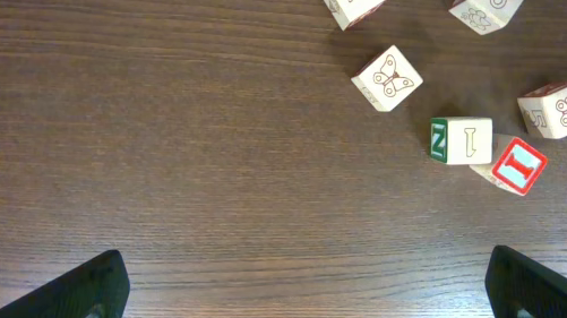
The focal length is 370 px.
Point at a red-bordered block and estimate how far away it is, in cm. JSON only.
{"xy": [521, 164], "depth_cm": 24.2}
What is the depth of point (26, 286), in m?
0.257
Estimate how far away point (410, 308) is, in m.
0.278
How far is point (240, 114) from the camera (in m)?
0.258
